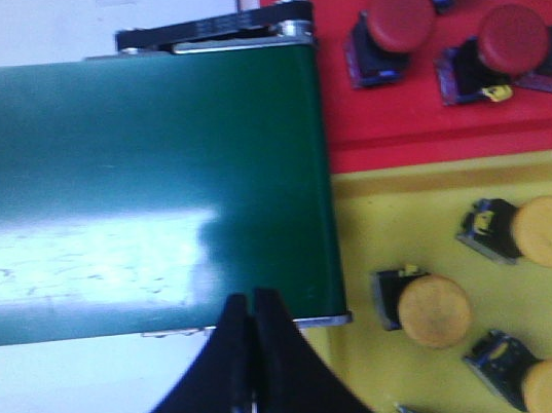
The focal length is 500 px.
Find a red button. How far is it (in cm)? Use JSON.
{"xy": [401, 11], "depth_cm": 27.7}
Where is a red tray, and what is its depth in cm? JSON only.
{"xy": [394, 124], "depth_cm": 35.0}
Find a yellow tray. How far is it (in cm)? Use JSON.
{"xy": [399, 216], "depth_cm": 34.6}
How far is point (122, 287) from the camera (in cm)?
27.0
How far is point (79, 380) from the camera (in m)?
0.336
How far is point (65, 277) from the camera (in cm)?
26.9
